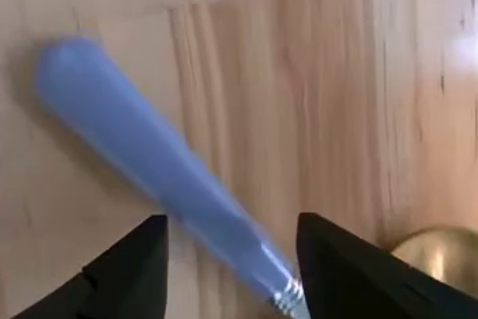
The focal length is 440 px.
1. When adding a border on one side to centre the purple-handled spoon at (x=138, y=150), which side gets the border, right or left?
left
2. If you convert top-origin pixel y to y-up coordinates using y' = height - y, which has the smaller y', the purple-handled spoon at (x=138, y=150) or the gold spoon at (x=451, y=258)?
the gold spoon
3. Which side of the gold spoon at (x=451, y=258), left or right in the image, would need padding to protect it from a sideways knock against the purple-handled spoon at (x=138, y=150)?
left
